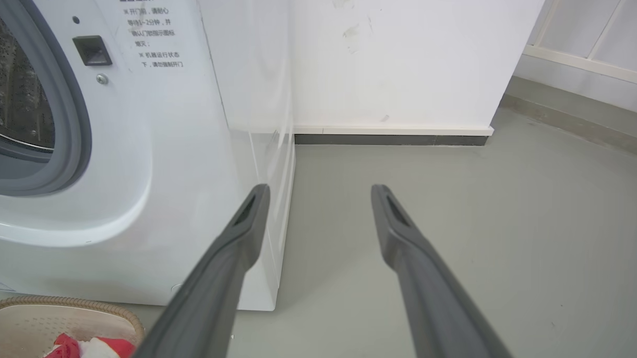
what is distance of the washing machine located at (182, 148) to the camera 23.2cm.
Quick check: how far is the surface at (89, 39) from the surface at (583, 90)? 169.0cm.
If I'm looking through this camera, how far away is the surface at (149, 194)? 27.1cm.
how far away is the surface at (89, 39) from the camera in this shot 18.8cm.
Compute the depth of the surface at (205, 148) in camera coordinates. 23.2cm.
closer to camera: the surface at (400, 248) or the surface at (473, 108)? The surface at (400, 248).
